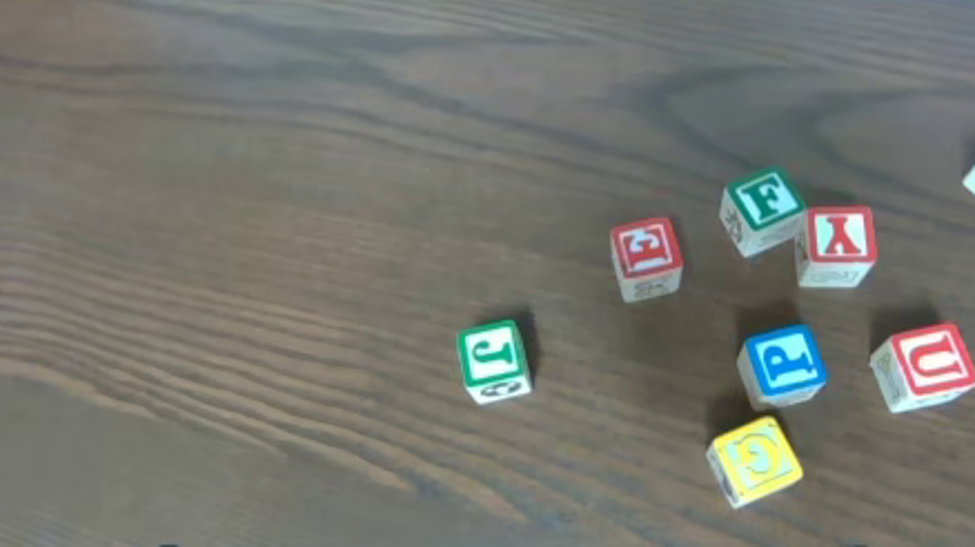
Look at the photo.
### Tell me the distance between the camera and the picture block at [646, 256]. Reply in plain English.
The picture block at [646, 256] is at a depth of 360 mm.

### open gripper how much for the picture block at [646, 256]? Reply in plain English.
The true width of the picture block at [646, 256] is 32 mm.

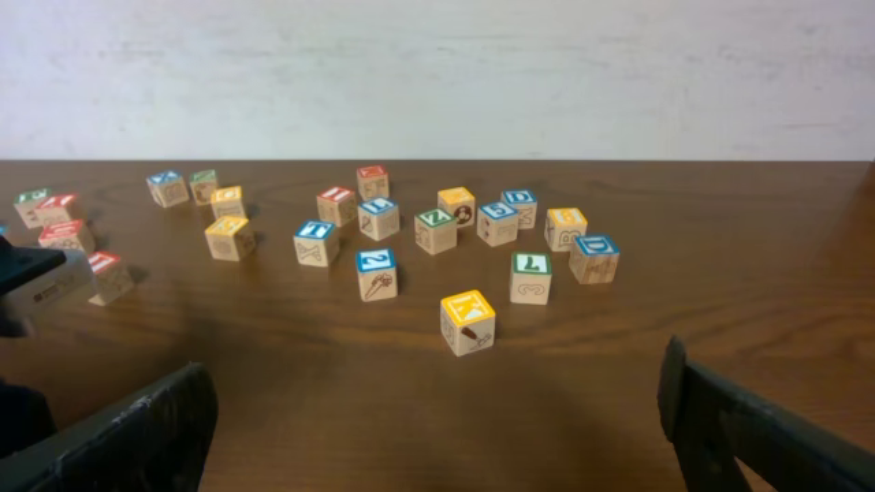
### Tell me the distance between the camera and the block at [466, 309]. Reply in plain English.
The block at [466, 309] is at a depth of 312 mm.

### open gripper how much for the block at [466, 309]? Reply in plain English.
The true width of the block at [466, 309] is 40 mm.

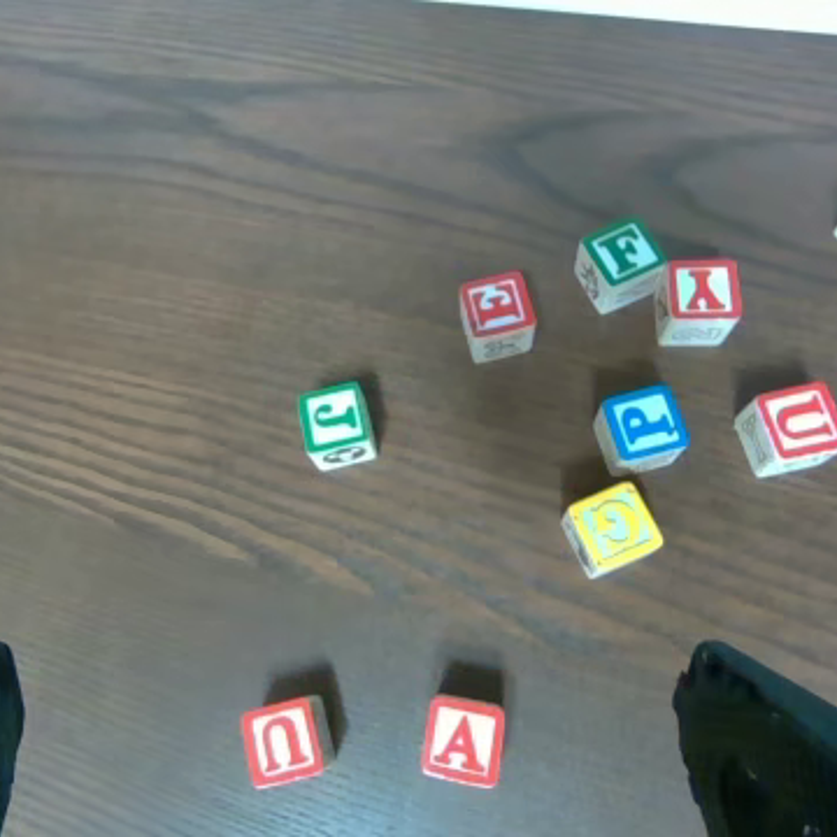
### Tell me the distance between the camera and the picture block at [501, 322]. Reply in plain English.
The picture block at [501, 322] is at a depth of 354 mm.

